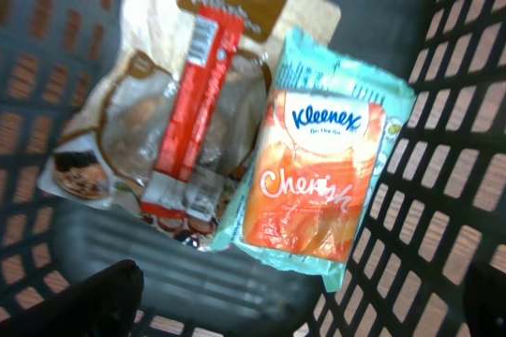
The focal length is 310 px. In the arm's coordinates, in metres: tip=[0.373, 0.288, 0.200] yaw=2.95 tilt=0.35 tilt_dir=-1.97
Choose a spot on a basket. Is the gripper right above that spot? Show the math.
Basket: pixel (485, 192)
Going straight down, the gripper lands at: (288, 230)
Error right in the image: about 0.090 m
Error up in the image: about 0.019 m
Image right, in the arm's axes = (cos(yaw), sin(yaw)) = (cos(2.95), sin(2.95)) = (-0.982, 0.190)
Image up, in the arm's axes = (-sin(yaw), cos(yaw)) = (-0.190, -0.982)
Move = error right * image right + error up * image up = 0.090 * (-0.982, 0.190) + 0.019 * (-0.190, -0.982) = (-0.092, -0.002) m
Target = tip + move = (0.373, 0.288) + (-0.092, -0.002) = (0.281, 0.286) m
Length of the move = sqrt((-0.092)^2 + (-0.002)^2) = 0.092 m
Lined up (within 0.02 m)? 0.092 >= 0.02, so no
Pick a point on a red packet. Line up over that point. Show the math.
Red packet: pixel (218, 26)
Going straight down, the gripper lands at: (288, 230)
Error right in the image: about -0.047 m
Error up in the image: about 0.120 m
Image right, in the arm's axes = (cos(yaw), sin(yaw)) = (cos(2.95), sin(2.95)) = (-0.982, 0.190)
Image up, in the arm's axes = (-sin(yaw), cos(yaw)) = (-0.190, -0.982)
Move = error right * image right + error up * image up = -0.047 * (-0.982, 0.190) + 0.120 * (-0.190, -0.982) = (0.023, -0.127) m
Target = tip + move = (0.373, 0.288) + (0.023, -0.127) = (0.396, 0.161) m
Length of the move = sqrt(0.023^2 + (-0.127)^2) = 0.129 m
Already lined up (within 0.02 m)? 0.129 >= 0.02, so no
